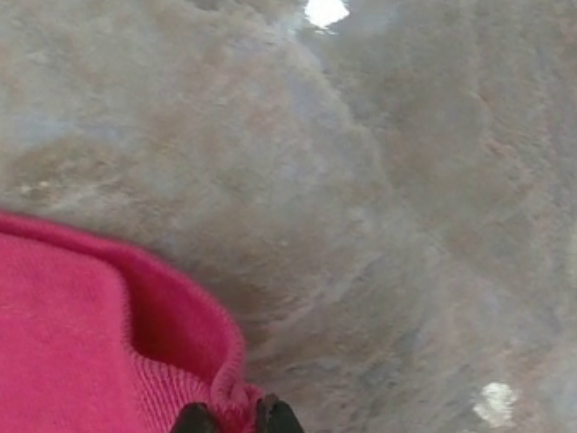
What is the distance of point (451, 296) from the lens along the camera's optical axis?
12.7 centimetres

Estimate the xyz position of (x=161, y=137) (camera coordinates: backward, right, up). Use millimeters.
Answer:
(-130, -25, 15)

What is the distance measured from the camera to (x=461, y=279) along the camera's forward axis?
0.412ft

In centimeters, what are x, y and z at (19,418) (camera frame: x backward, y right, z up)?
(-13.8, -5.7, -4.3)

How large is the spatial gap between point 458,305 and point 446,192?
0.069ft

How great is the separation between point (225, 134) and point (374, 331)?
4.7 centimetres

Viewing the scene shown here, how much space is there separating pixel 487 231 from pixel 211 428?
0.211ft

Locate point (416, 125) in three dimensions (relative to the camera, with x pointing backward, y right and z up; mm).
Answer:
(-121, 22, 16)

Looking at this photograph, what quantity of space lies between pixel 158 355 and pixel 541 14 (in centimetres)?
9.3

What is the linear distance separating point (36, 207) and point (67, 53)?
0.109 feet

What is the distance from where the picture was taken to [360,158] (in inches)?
4.89

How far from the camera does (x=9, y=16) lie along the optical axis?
13.1cm

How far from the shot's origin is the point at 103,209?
135 mm

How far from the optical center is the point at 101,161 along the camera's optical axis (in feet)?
0.437

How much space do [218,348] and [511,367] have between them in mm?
54

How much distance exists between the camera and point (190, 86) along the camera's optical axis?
12.7 centimetres

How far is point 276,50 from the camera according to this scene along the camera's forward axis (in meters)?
0.123

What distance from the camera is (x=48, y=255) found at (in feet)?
0.430
